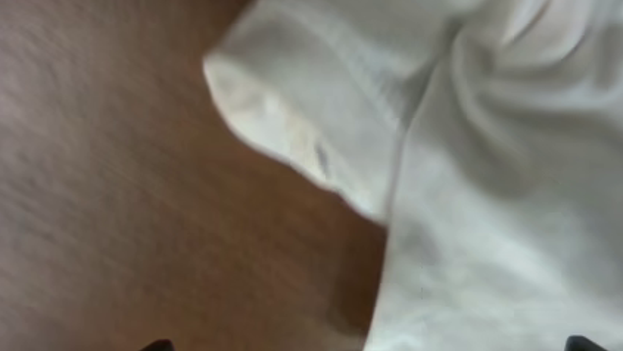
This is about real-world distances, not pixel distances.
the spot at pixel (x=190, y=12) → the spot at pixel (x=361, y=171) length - 6.4 cm
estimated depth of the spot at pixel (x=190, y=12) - 13.5 cm
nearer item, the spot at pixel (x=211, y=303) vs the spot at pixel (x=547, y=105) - the spot at pixel (x=547, y=105)
